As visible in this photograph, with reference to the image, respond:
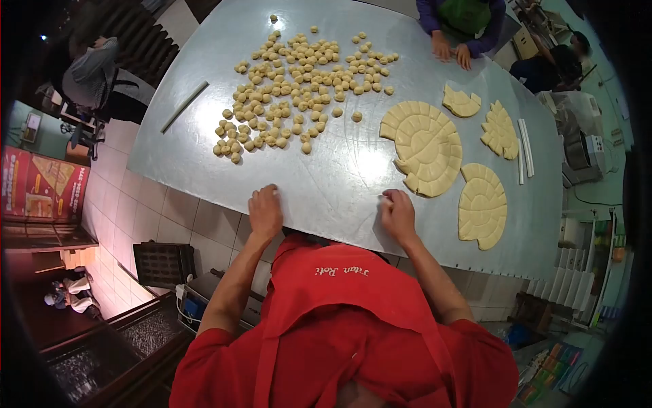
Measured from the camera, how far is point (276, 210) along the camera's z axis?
549 mm

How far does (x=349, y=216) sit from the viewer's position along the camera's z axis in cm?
59.5

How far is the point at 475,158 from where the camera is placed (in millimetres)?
607

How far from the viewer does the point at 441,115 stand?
0.611m

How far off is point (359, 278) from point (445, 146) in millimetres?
542

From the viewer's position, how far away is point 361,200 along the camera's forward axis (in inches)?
23.63

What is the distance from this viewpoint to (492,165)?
0.590 m

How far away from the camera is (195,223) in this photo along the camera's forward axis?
4.754 ft

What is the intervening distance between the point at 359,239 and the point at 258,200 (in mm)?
303

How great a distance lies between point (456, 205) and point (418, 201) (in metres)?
0.152

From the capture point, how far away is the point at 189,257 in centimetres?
132.0

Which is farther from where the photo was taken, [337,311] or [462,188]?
[462,188]

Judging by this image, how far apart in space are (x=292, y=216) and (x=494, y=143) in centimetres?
80.4

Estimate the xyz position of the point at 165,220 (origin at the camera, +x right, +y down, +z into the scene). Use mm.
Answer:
(-1346, 187, 1448)

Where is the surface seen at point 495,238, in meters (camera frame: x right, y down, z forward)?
(0.663, 0.149, 0.572)

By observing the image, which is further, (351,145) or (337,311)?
(351,145)

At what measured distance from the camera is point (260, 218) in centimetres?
53.5

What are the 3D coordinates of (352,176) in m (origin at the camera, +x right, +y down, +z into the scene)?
(0.094, -0.067, 0.606)

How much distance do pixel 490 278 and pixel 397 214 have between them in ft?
5.454

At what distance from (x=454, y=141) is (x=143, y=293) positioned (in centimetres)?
265.0
